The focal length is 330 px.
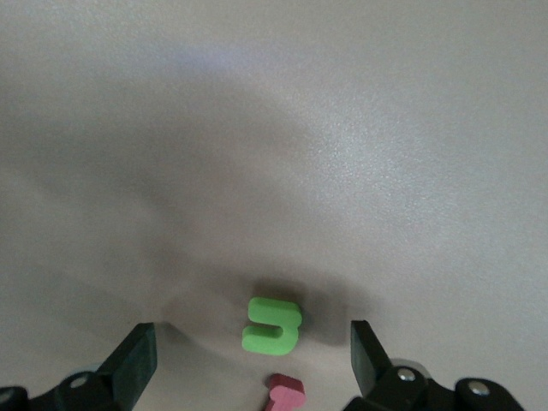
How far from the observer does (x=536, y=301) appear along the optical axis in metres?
0.16

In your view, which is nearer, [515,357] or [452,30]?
[452,30]

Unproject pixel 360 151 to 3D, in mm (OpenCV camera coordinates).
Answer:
(36, -23, 141)

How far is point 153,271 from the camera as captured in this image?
147 millimetres

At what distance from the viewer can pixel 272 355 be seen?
157 mm

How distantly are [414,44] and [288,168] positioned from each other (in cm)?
7.2

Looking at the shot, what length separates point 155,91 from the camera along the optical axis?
0.438ft

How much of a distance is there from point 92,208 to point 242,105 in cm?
7.8

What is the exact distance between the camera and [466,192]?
0.15 m

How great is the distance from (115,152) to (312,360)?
5.11 inches

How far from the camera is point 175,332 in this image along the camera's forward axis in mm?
153

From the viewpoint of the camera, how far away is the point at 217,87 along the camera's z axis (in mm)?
134

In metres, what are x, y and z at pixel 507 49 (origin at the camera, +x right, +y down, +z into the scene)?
(0.095, -0.065, 0.135)

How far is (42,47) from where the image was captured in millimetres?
129

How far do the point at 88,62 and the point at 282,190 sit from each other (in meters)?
0.09

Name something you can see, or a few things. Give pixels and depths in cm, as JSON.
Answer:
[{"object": "green letter", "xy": [290, 329], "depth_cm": 14.7}, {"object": "dark red letter", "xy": [286, 396], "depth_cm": 15.2}]
